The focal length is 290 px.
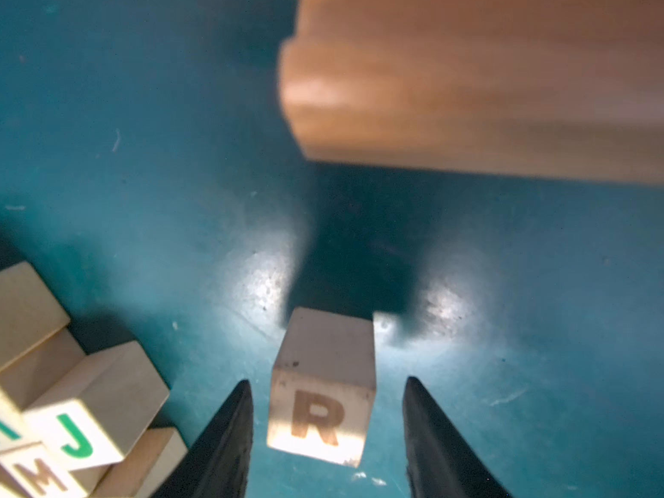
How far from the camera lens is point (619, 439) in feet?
0.378

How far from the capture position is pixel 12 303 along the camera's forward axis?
4.07 inches

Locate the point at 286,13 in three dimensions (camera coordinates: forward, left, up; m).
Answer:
(0.078, 0.013, 0.061)

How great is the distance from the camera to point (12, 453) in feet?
0.354

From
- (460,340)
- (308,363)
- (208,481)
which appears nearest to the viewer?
(208,481)

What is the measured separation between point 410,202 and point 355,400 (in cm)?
5.7

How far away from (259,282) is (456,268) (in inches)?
2.72

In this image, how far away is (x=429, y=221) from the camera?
0.307 ft

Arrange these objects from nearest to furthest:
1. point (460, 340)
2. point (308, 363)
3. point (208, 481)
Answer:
point (208, 481) → point (308, 363) → point (460, 340)

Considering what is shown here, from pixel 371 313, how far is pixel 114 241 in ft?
0.331

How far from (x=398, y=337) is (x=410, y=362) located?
11 millimetres

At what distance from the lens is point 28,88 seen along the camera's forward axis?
0.091 meters

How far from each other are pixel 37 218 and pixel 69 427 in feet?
0.240

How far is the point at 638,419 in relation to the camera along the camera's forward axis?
0.111 m

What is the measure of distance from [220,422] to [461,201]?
3.56 inches

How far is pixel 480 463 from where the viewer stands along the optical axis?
0.067 meters

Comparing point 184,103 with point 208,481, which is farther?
point 184,103

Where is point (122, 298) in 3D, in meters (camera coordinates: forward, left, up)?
(0.115, 0.086, -0.019)

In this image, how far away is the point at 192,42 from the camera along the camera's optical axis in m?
0.082

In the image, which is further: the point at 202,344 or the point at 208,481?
the point at 202,344

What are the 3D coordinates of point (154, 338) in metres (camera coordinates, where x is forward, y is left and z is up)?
(0.120, 0.076, -0.035)

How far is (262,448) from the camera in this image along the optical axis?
0.138 metres

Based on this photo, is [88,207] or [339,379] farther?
[88,207]
